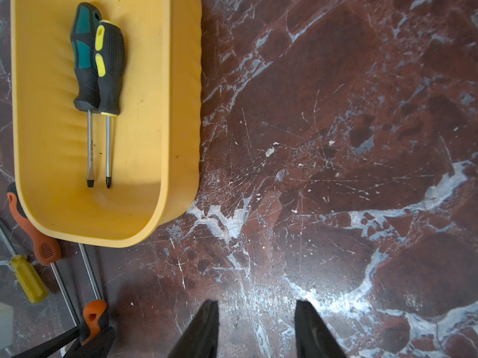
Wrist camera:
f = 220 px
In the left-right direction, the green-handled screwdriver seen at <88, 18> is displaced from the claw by 17 cm to the left.
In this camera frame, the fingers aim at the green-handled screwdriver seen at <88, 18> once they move up.
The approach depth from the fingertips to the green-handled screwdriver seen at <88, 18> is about 20 cm.
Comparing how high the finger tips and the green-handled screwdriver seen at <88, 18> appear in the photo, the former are lower.
